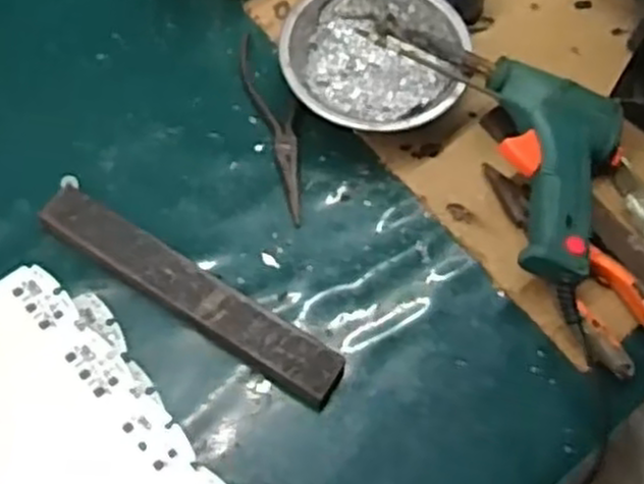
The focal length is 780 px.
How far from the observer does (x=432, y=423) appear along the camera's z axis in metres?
0.459

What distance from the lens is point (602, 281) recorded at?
1.632ft

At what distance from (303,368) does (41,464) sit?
0.481ft

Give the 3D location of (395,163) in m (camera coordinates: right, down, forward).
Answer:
(0.051, -0.054, 0.536)

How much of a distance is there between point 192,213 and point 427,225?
0.507 ft

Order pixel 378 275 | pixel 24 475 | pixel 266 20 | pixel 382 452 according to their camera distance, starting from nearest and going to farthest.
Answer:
pixel 24 475, pixel 382 452, pixel 378 275, pixel 266 20

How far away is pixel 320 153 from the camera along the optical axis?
53.6 centimetres

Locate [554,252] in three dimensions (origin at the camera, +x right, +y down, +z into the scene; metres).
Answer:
(0.135, 0.006, 0.454)

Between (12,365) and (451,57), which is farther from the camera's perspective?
(451,57)

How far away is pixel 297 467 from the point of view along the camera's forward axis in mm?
445

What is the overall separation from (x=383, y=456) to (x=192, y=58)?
309 millimetres

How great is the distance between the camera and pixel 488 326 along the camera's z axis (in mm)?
484

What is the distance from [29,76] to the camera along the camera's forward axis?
1.800ft

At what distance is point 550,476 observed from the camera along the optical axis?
1.486 feet

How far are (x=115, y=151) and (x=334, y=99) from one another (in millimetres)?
154

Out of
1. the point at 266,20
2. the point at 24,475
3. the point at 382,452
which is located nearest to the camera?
the point at 24,475

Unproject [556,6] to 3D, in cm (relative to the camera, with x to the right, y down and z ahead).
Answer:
(18.2, -18.2, 59.6)

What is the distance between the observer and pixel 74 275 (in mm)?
486

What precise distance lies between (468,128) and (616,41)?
5.65 inches

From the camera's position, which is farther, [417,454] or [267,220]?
[267,220]

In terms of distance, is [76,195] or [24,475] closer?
[24,475]

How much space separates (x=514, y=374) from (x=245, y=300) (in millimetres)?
167

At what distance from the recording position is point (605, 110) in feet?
1.655
